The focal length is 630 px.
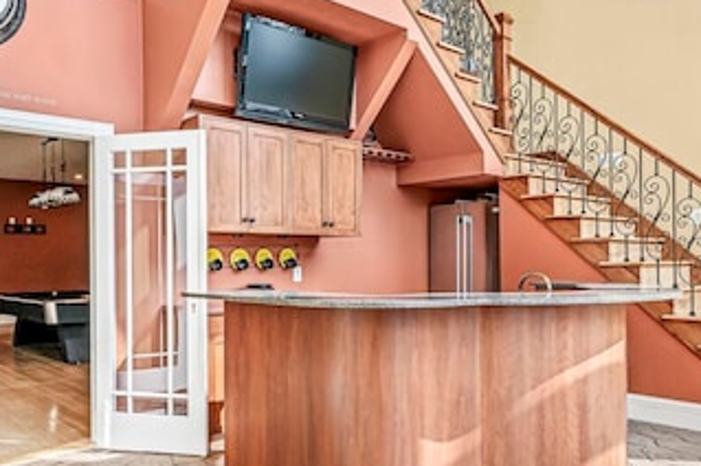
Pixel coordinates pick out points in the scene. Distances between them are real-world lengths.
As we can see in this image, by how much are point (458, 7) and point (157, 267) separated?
400 centimetres

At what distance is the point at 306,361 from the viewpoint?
2922 mm

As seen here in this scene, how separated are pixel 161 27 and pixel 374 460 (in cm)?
339

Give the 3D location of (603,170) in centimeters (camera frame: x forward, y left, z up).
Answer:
(634, -252, 61)

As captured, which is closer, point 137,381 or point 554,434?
point 554,434

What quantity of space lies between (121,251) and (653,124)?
484 cm

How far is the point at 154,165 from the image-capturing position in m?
4.47

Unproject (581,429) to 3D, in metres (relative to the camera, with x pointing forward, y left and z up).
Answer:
(2.85, -1.06, -0.91)

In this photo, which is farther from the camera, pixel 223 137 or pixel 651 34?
pixel 651 34

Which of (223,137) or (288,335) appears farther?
(223,137)

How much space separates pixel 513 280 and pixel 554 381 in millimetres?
3002

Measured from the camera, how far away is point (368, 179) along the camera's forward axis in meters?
6.31

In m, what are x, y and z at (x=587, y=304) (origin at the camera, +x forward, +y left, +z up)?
(2.77, -1.05, -0.32)

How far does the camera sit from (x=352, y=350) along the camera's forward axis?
272cm

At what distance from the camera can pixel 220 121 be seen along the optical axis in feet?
15.4

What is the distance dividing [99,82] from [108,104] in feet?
0.51

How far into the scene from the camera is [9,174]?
1119 cm

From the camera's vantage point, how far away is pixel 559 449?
2810 mm

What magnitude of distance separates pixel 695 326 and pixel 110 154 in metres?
4.39

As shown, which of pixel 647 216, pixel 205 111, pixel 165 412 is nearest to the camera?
pixel 165 412

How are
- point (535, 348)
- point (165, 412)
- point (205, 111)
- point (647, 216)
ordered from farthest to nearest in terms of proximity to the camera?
point (647, 216) → point (205, 111) → point (165, 412) → point (535, 348)

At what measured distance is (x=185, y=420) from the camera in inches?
160

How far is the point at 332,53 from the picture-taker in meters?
5.31
